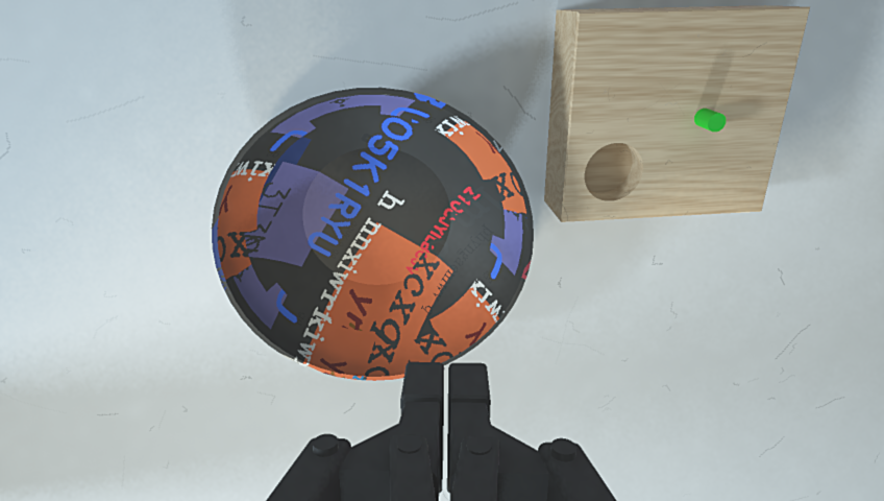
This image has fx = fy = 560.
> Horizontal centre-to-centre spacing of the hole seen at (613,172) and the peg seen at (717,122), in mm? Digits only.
33
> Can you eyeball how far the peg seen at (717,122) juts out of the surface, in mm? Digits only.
9
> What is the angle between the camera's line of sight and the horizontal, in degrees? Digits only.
65
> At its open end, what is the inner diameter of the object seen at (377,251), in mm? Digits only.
99
